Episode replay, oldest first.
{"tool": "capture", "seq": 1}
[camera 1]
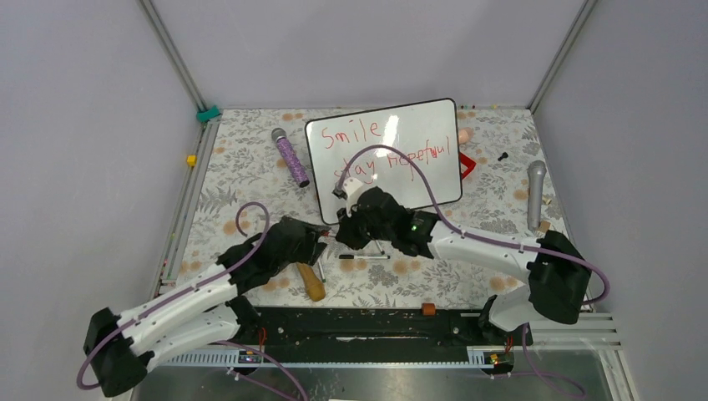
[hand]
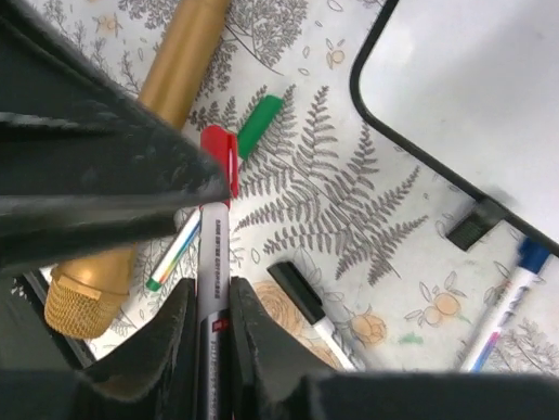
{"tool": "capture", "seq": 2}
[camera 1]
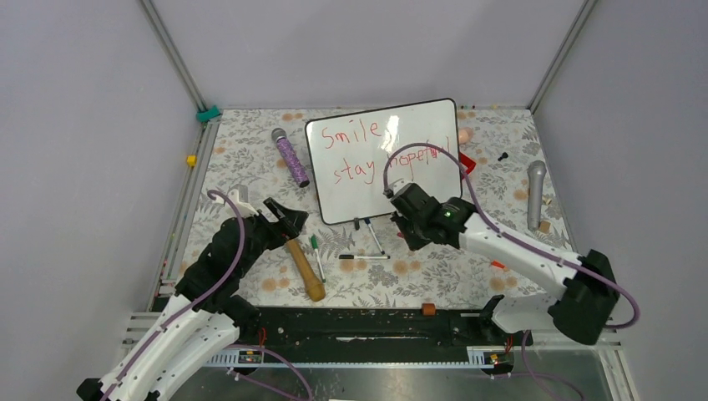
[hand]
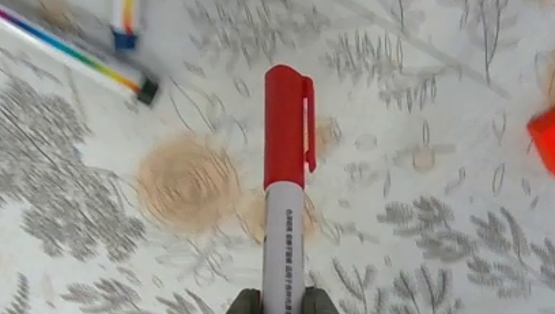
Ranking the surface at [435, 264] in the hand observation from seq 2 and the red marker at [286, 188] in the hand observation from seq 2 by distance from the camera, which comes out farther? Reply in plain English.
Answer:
Probably the surface at [435, 264] in the hand observation from seq 2.
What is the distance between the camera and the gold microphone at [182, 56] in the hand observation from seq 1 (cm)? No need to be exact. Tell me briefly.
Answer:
28 centimetres or so.
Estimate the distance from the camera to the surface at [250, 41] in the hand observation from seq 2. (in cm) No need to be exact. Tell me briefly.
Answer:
About 23 centimetres from the camera.
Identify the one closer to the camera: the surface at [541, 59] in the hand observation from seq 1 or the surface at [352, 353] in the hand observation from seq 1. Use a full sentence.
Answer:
The surface at [541, 59] in the hand observation from seq 1 is nearer.
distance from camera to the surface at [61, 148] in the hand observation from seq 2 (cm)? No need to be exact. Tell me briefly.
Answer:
It's roughly 23 centimetres from the lens.
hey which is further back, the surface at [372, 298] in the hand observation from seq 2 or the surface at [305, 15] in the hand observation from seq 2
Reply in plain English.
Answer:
Looks like the surface at [372, 298] in the hand observation from seq 2.
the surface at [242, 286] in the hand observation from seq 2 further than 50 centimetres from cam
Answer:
No.
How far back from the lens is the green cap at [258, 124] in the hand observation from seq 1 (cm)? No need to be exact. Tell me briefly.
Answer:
It's 29 centimetres away.
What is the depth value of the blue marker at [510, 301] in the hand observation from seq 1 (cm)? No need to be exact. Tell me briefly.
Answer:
It's 25 centimetres away.
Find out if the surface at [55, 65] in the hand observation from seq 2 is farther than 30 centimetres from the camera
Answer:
No.
